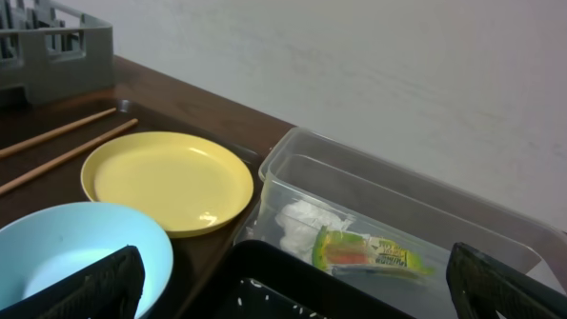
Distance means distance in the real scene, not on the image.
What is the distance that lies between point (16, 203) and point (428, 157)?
1.958 ft

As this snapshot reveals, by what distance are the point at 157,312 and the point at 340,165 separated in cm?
23.6

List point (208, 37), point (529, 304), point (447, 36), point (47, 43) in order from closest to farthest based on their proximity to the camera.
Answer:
point (529, 304), point (47, 43), point (447, 36), point (208, 37)

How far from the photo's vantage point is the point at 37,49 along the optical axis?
1.344 feet

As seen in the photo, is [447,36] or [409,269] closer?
[409,269]

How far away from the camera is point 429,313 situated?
297mm

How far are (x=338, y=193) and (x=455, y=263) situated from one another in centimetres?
29.4

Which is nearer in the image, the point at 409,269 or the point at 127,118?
the point at 409,269

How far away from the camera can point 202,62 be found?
63.3 cm

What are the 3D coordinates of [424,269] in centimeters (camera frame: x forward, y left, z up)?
(32.4, -15.0, -11.7)

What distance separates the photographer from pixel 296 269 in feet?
0.884

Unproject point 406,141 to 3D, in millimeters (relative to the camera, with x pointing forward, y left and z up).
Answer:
(577, -232, 34)

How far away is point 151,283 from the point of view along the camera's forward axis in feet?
0.752

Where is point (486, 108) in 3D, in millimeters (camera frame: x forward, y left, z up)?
(514, -344, 87)

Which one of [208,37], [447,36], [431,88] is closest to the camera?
[447,36]

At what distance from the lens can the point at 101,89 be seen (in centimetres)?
53.4

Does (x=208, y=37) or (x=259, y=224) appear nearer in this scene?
(x=259, y=224)

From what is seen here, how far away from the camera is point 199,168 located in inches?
15.88

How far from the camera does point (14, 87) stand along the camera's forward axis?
400 mm

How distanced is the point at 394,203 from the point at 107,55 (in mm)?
513

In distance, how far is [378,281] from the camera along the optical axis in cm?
31.2

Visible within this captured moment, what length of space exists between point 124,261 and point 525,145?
0.634 meters

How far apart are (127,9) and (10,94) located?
12.72 inches
